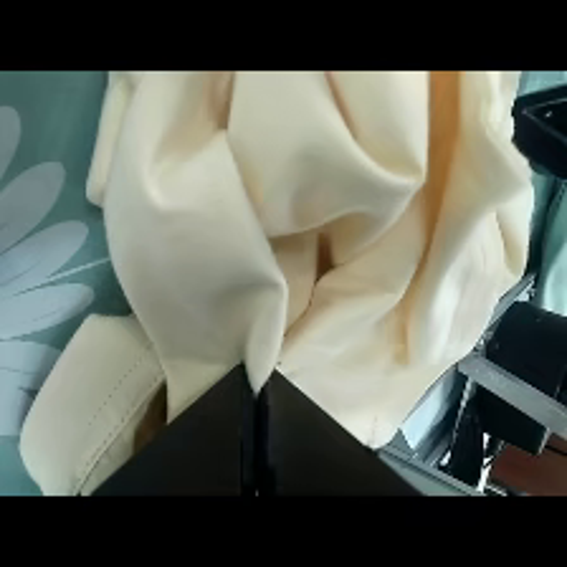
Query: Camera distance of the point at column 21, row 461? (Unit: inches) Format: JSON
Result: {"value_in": 7.3}
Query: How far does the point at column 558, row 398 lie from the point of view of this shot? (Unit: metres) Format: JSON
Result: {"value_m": 0.546}
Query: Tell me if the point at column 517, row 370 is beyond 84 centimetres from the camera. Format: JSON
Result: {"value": false}
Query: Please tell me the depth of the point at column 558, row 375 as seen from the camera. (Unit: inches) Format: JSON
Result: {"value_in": 21.2}
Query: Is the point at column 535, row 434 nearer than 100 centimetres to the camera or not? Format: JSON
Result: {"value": true}
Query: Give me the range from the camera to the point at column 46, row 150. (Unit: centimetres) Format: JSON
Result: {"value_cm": 16.0}
